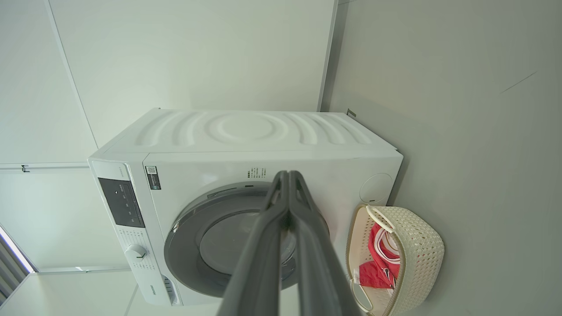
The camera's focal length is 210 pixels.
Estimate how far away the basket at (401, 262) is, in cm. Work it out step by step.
Real size ≈ 25.9 cm
Edge pixels: (347, 258), (440, 266)
Size in the image = sqrt((440 - 347)^2 + (266 - 258)^2) = 93 px
Depth = focal length * real size / size in the image = 210 * 25.9 / 93 = 58.5 cm
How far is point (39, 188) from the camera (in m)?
1.085
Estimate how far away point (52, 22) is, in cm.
77.0
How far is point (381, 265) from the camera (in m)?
0.580
